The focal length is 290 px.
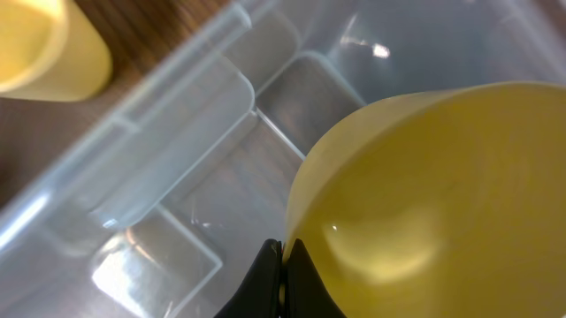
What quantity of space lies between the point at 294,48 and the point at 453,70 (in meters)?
0.149

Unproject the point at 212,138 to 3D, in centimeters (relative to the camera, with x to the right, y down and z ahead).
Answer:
(-5.3, -1.5, 22.4)

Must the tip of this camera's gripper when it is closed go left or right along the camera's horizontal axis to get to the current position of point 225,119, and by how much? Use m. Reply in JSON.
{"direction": "left", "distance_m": 0.043}

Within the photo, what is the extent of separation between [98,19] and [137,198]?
0.440 feet

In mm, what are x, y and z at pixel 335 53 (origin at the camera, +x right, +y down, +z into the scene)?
(46, -87, 240)

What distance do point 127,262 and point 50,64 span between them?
149mm

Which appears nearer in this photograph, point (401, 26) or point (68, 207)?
point (68, 207)

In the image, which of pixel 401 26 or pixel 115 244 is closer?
pixel 115 244

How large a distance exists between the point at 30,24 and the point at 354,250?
0.800 ft

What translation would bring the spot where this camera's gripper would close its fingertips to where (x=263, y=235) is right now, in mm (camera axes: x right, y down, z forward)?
(-14, 28, 137)

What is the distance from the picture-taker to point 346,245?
0.135 m

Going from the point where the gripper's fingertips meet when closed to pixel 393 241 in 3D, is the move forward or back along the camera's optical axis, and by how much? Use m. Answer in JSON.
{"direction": "forward", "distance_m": 0.040}

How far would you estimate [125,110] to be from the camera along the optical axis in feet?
0.699

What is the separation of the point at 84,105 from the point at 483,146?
24.6 cm

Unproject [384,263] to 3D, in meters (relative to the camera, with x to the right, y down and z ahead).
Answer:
(0.049, 0.050, 0.136)

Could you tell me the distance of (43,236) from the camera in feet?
0.675

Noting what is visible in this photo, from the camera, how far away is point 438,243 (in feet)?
0.435

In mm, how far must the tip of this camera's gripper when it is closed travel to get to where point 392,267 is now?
69

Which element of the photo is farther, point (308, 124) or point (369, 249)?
point (308, 124)

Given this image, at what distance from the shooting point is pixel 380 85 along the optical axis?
248 mm

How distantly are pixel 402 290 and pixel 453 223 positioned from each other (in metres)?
0.039

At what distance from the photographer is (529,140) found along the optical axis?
105 millimetres

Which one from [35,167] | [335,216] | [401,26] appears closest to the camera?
[335,216]

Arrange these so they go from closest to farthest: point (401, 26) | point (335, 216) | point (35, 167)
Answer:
point (335, 216), point (35, 167), point (401, 26)

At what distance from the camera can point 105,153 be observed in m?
0.211

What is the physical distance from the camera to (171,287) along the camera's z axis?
0.725 feet

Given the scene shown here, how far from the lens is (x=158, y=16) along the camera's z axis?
215 millimetres
